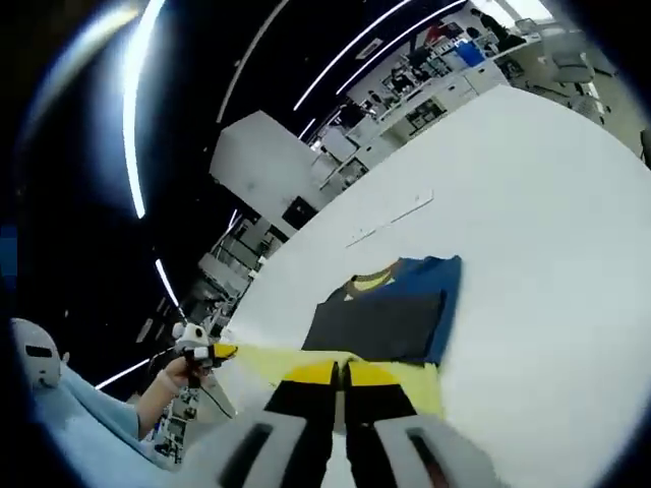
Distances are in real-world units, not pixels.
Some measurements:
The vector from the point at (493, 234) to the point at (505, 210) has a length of 47 mm.
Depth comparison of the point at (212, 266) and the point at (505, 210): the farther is the point at (212, 266).
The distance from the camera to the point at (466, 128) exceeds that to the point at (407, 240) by 71 mm.
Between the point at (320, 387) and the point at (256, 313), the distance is 1065 mm.
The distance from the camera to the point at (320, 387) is 81 mm.
